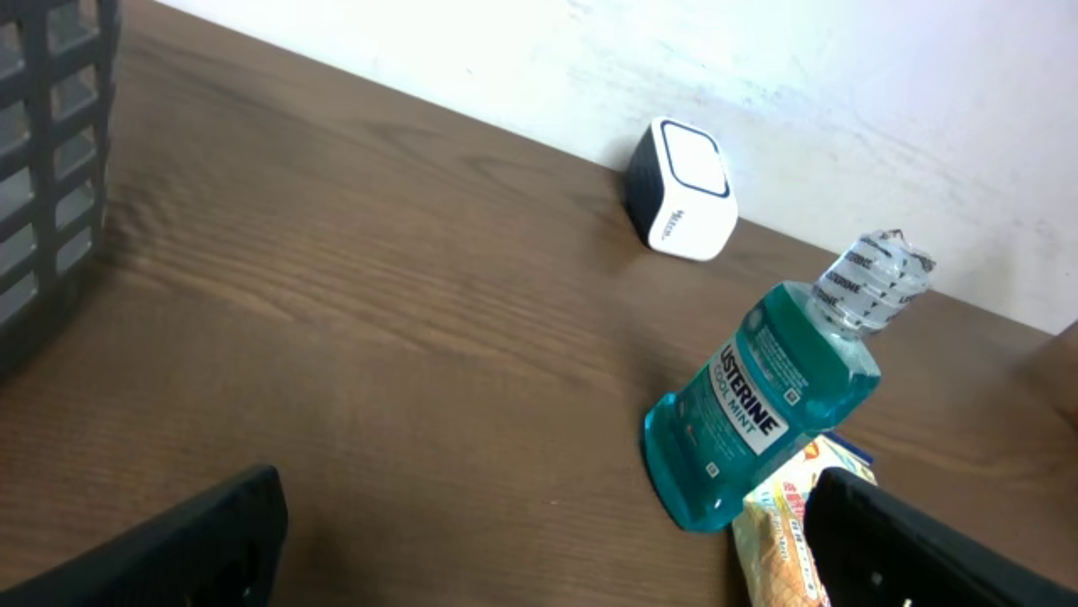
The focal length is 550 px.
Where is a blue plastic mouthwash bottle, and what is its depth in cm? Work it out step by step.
Position in the image: (784, 380)
Opposite edges: (739, 326), (837, 424)
Size in the image = √((837 − 739)² + (424 − 326)²) = 139 px
Actual size ≈ 6.2 cm
Depth = focal length × actual size / size in the image = 550 × 6.2 / 139 = 24.5 cm
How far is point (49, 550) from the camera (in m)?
0.19
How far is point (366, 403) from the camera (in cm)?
27.8
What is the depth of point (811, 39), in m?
0.56
